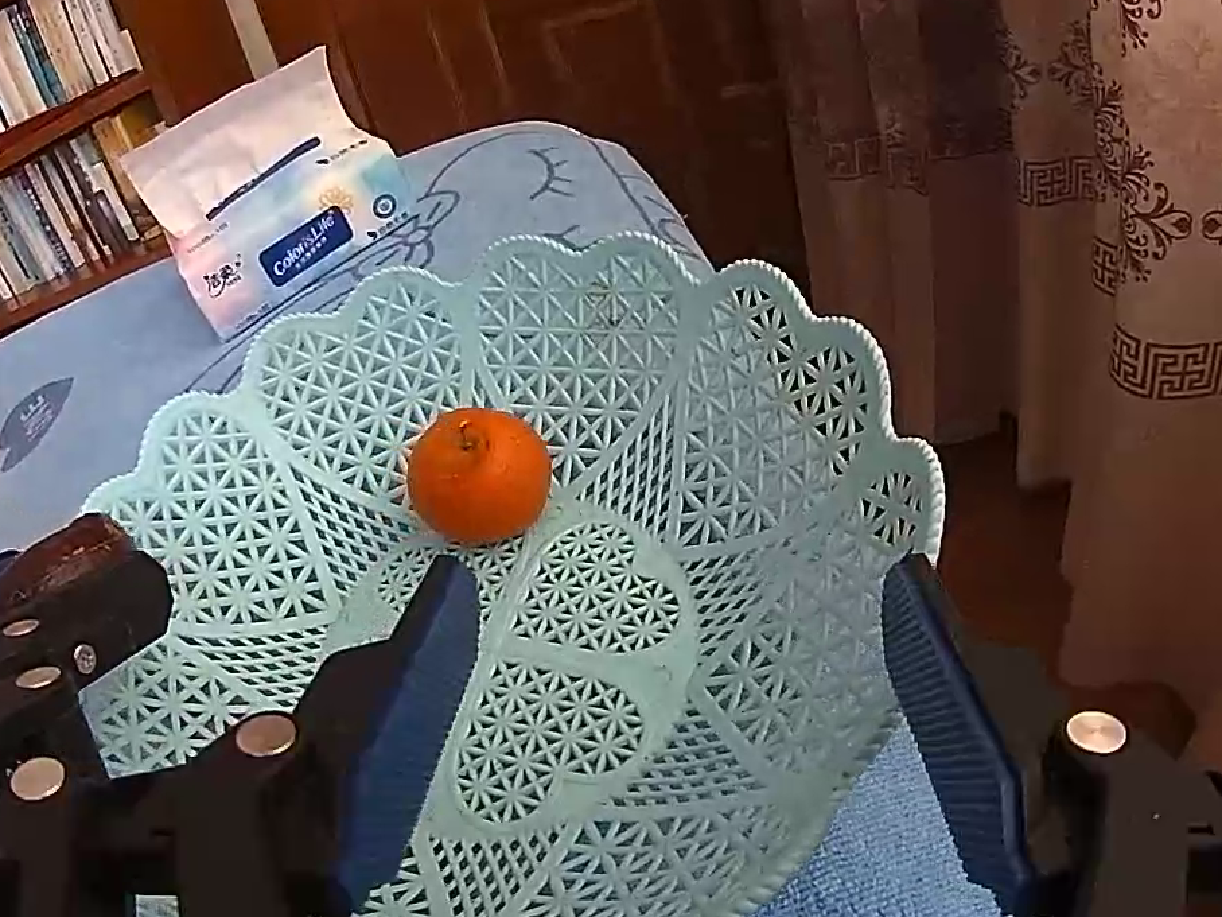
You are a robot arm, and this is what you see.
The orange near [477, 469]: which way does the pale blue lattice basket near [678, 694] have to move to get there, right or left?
left

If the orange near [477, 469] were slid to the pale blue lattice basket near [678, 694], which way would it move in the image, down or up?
down

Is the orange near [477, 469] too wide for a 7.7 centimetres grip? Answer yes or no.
no

